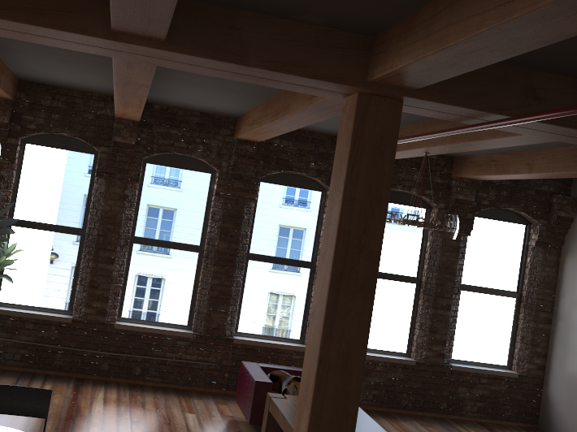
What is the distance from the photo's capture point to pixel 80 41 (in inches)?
156

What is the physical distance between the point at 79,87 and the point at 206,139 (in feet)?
5.38

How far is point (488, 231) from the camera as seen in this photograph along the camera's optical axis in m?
9.98

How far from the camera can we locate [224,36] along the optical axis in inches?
155

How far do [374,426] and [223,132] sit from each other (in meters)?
4.00

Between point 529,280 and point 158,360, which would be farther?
point 529,280

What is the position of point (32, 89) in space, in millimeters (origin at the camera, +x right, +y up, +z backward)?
(-3033, 1492, -8299)

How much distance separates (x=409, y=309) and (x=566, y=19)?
7460 mm

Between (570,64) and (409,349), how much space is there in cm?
616

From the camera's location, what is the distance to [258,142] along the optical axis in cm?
895

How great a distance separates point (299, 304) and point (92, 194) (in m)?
2.98

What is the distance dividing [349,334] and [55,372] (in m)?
5.37

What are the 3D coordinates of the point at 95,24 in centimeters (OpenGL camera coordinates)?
(-104, 103, -378)

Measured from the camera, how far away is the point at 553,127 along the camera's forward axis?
451 cm

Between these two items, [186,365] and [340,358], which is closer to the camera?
[340,358]

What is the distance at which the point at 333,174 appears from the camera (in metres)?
4.51

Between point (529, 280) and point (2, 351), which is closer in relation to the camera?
point (2, 351)

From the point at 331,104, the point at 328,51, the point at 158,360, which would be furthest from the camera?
the point at 158,360

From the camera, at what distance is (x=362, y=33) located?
13.5 feet

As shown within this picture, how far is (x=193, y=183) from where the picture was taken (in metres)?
9.02

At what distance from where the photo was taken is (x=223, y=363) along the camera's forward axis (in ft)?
29.5

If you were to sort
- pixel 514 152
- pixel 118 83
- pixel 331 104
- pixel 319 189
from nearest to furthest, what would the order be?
pixel 331 104 < pixel 118 83 < pixel 514 152 < pixel 319 189

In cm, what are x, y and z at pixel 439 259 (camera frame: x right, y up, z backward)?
(197, -56, -962)
